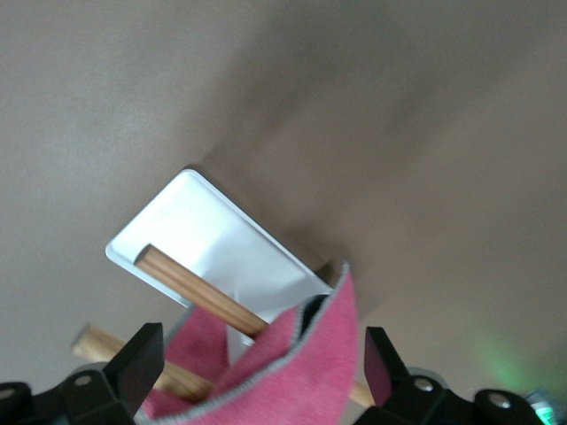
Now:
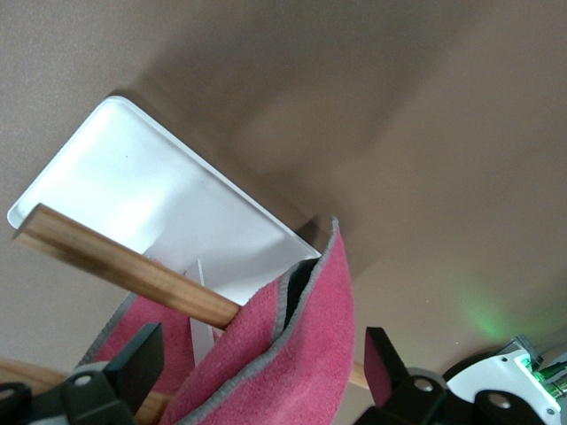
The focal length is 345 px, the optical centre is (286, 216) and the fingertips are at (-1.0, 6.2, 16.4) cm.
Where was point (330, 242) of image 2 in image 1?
[340, 281]
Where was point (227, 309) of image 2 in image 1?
[258, 323]
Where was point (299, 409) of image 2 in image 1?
[308, 409]
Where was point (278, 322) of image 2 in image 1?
[294, 336]
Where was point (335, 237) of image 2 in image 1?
[344, 278]
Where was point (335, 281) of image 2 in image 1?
[341, 312]
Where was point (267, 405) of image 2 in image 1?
[283, 395]
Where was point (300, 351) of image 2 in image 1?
[310, 361]
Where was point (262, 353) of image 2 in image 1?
[281, 356]
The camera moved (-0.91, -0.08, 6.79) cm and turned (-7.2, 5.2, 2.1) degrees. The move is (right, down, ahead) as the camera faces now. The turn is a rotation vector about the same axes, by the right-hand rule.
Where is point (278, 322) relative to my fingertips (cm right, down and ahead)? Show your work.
In image 1: (294, 336)
Lens distortion: small
With the camera's turn undone = (294, 336) rotated by (7.2, -5.2, -2.1) degrees = (266, 290)
Disparity in y = 290 − 322 = -32 px
Pixels from centre = 290 − 216 = 74 px
Depth = (focal length × move down − pixels from centre × move ahead) / disparity = (345 × (-0.08) − 74 × 6.79) / (-32) = (-27.6 − 502.46) / (-32) = -530.06 / (-32) = 16.6 cm
Right of the camera = (x − centre x) × depth / focal length = (278 − 286) × 16.6 / 345 = -0.4 cm
Down from the camera = (y − centre y) × depth / focal length = (322 − 216) × 16.6 / 345 = 5.1 cm
From the fingertips = (right, down, depth) − fingertips = (-0.4, 5.1, 16.6) − (-1.0, 6.2, 16.4) = (0.6, -1.1, 0.2) cm
If I closed now, would that point be between the fingertips? maybe
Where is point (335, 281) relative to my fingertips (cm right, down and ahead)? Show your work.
In image 1: (341, 312)
Lens distortion: small
With the camera's turn undone = (341, 312) rotated by (7.2, -5.2, -2.1) degrees = (311, 264)
Disparity in x = 311 − 335 = -24 px
Pixels from centre = 311 − 286 = 25 px
Depth = (focal length × move right − pixels from centre × move ahead) / disparity = (345 × (-0.91) − 25 × 6.79) / (-24) = (-313.95 − 169.75) / (-24) = -483.7 / (-24) = 20.2 cm
Right of the camera = (x − centre x) × depth / focal length = (335 − 286) × 20.2 / 345 = 2.9 cm
Down from the camera = (y − centre y) × depth / focal length = (281 − 216) × 20.2 / 345 = 3.8 cm
From the fingertips = (right, down, depth) − fingertips = (2.9, 3.8, 20.2) − (-1.0, 6.2, 16.4) = (3.9, -2.4, 3.8) cm
If I closed now, would that point be between the fingertips? no
